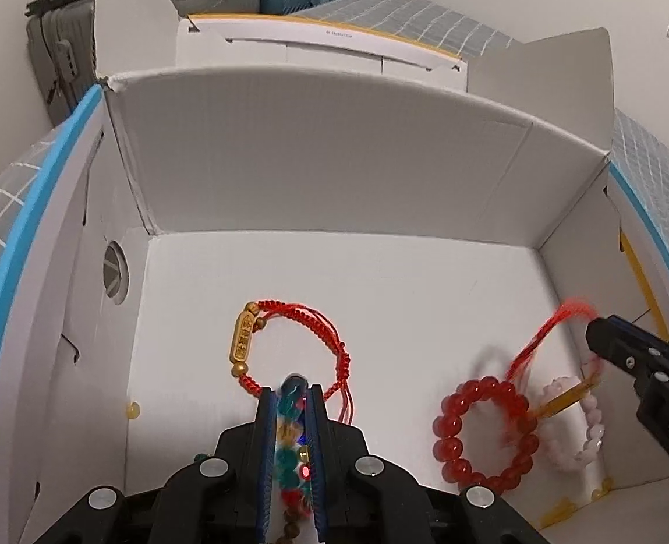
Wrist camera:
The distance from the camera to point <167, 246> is 22 cm.
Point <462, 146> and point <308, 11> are 74 cm apart.
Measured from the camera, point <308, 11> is 69 cm away.
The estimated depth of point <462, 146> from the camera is 20 cm.
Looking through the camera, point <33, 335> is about 8 cm away.
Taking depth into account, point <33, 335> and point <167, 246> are 14 cm apart.
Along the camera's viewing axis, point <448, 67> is 38 cm out.
